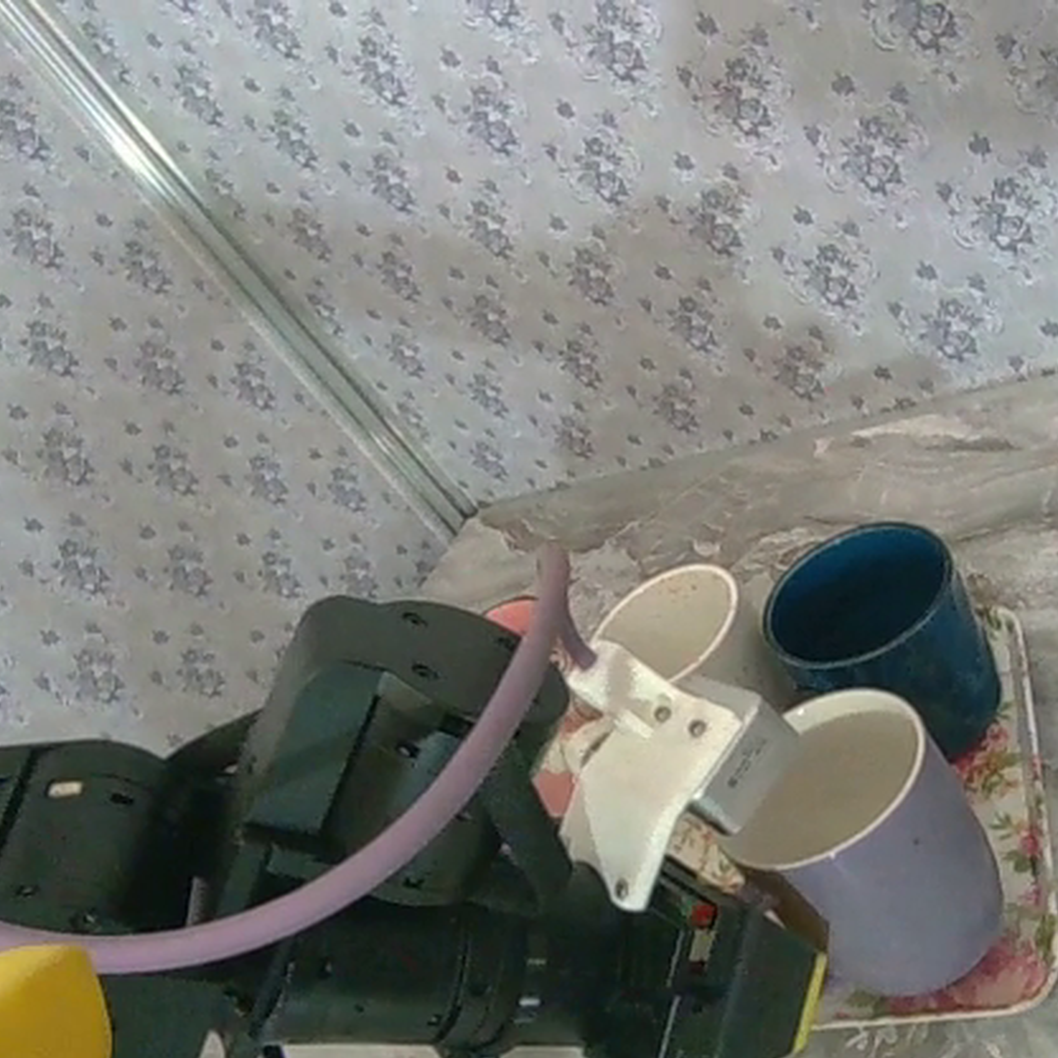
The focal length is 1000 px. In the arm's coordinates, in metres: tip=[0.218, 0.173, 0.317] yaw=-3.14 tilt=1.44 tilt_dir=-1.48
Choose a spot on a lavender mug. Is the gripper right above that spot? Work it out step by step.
Lavender mug: at (886, 838)
Where the gripper would land: below the image
Gap right in the image: about -0.010 m
Gap up in the image: about 0.169 m
Image right, in the arm's axes = (cos(yaw), sin(yaw)) = (cos(-3.14), sin(-3.14)) = (-1.000, -0.002)
Image up, in the arm's axes = (-sin(yaw), cos(yaw)) = (0.002, -1.000)
Move = gap right * image right + gap up * image up = -0.010 * (-1.000, -0.002) + 0.169 * (0.002, -1.000) = (0.010, -0.169) m
Target = tip + move = (0.218, 0.173) + (0.010, -0.169) = (0.228, 0.004) m
Distance to move = sqrt(0.010^2 + (-0.169)^2) = 0.169 m
Lined up (within 0.02 m)? 0.169 >= 0.02, so no
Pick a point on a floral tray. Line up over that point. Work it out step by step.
Floral tray: at (1021, 947)
Where the gripper would land: below the image
Gap right in the image: about 0.004 m
Gap up in the image: about 0.183 m
Image right, in the arm's axes = (cos(yaw), sin(yaw)) = (cos(-3.14), sin(-3.14)) = (-1.000, -0.002)
Image up, in the arm's axes = (-sin(yaw), cos(yaw)) = (0.002, -1.000)
Move = gap right * image right + gap up * image up = 0.004 * (-1.000, -0.002) + 0.183 * (0.002, -1.000) = (-0.004, -0.183) m
Target = tip + move = (0.218, 0.173) + (-0.004, -0.183) = (0.214, -0.010) m
Distance to move = sqrt((-0.004)^2 + (-0.183)^2) = 0.183 m
Lined up before the move (within 0.02 m)? 0.183 >= 0.02, so no
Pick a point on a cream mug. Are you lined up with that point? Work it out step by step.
Cream mug: at (662, 639)
Where the gripper would land: below the image
Gap right in the image: about -0.094 m
Gap up in the image: about 0.373 m
Image right, in the arm's axes = (cos(yaw), sin(yaw)) = (cos(-3.14), sin(-3.14)) = (-1.000, -0.002)
Image up, in the arm's axes = (-sin(yaw), cos(yaw)) = (0.002, -1.000)
Move = gap right * image right + gap up * image up = -0.094 * (-1.000, -0.002) + 0.373 * (0.002, -1.000) = (0.095, -0.373) m
Target = tip + move = (0.218, 0.173) + (0.095, -0.373) = (0.313, -0.200) m
Distance to move = sqrt(0.095^2 + (-0.373)^2) = 0.385 m
Lined up (within 0.02 m)? 0.385 >= 0.02, so no
